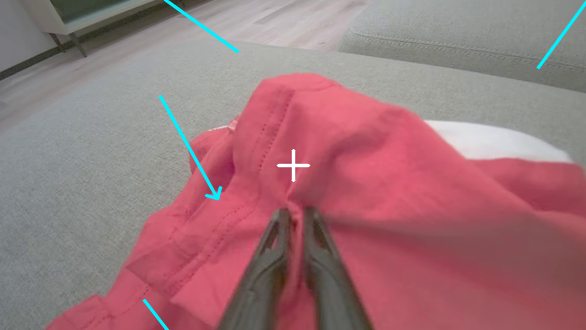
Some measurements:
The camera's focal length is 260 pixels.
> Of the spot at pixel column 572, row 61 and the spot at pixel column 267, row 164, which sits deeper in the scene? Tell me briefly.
My answer is the spot at pixel column 572, row 61.
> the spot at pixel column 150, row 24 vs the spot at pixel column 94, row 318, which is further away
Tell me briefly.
The spot at pixel column 150, row 24 is deeper.
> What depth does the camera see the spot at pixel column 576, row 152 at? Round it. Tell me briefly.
Approximately 16 cm.
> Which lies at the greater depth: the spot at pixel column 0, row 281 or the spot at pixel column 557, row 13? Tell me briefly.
The more distant is the spot at pixel column 557, row 13.
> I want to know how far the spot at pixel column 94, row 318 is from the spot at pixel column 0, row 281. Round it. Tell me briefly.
Looks like 11 cm.
